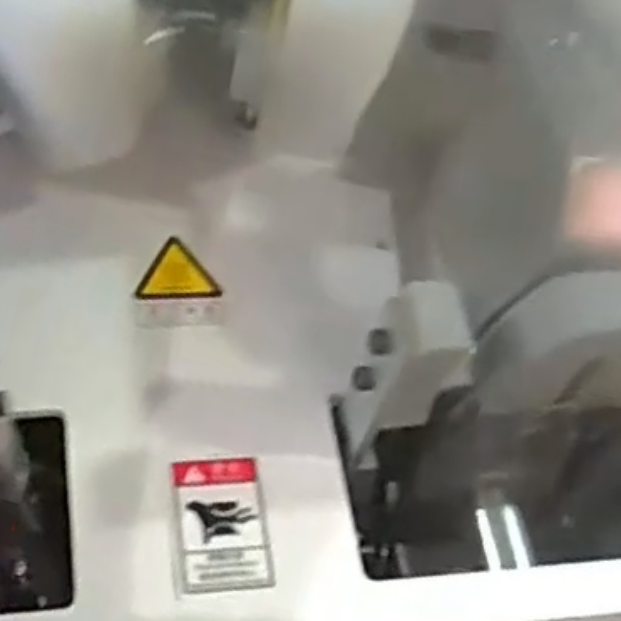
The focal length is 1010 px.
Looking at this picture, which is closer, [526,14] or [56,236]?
[526,14]

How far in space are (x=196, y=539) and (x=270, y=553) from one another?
0.03 m

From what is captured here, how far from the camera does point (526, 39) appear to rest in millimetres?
405

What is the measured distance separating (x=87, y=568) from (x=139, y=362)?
0.10 metres

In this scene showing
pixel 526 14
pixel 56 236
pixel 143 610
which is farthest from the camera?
pixel 56 236

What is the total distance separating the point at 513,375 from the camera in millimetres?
395

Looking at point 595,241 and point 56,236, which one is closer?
point 595,241

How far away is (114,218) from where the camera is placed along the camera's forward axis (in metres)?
0.48

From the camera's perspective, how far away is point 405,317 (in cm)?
36.3

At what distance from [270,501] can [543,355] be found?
121 mm

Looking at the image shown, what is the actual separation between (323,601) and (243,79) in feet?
0.72

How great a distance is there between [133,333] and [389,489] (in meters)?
0.15

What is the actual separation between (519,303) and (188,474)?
0.15 metres

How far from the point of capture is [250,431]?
43.0 cm

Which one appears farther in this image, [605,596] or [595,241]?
[605,596]

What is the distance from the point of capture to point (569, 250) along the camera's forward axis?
1.239ft

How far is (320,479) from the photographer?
0.42 meters

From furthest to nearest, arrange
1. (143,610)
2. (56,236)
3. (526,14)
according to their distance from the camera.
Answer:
1. (56,236)
2. (526,14)
3. (143,610)

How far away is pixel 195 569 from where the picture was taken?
15.29 inches

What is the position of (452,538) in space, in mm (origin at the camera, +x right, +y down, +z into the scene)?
(72, 116, 518)

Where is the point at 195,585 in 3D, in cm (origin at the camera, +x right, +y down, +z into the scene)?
(-4.4, 10.6, 38.4)

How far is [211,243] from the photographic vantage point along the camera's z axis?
0.48 metres

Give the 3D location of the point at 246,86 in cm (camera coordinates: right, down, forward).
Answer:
(-2.8, -9.6, 44.0)
